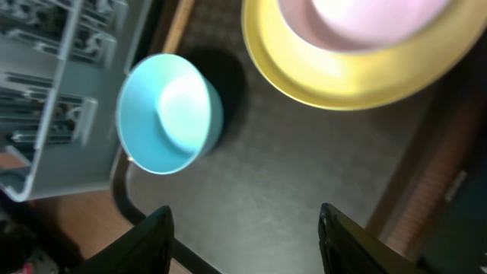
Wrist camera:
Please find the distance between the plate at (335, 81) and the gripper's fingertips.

About 0.173 m

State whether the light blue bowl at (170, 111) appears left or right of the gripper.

Left

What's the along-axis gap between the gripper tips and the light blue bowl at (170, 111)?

About 0.210 m

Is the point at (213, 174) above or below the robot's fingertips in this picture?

Above

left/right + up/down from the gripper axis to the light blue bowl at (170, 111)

0.087 m to the left, 0.025 m down

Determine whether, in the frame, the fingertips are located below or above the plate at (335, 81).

Below

